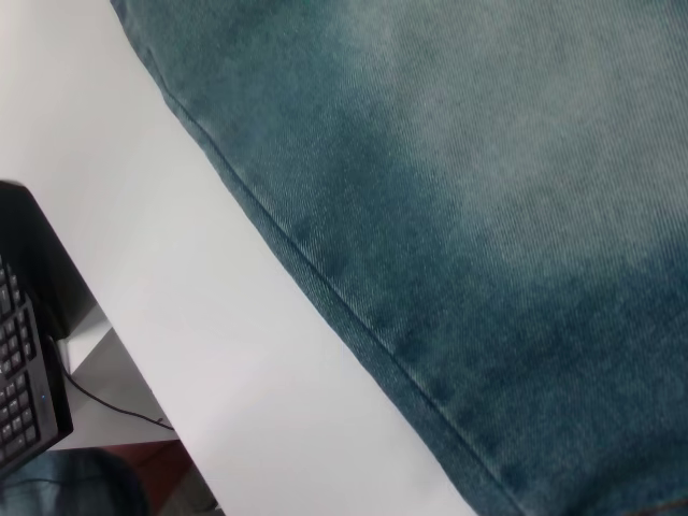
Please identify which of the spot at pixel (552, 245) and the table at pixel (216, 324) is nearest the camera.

spot at pixel (552, 245)

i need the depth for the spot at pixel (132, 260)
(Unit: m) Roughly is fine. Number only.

0.34

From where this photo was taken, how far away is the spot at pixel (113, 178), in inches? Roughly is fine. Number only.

14

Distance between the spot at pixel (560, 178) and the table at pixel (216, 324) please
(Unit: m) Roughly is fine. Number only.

0.16

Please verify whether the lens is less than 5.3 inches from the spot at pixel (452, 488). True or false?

False.

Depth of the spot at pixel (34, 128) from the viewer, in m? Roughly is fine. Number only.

0.41

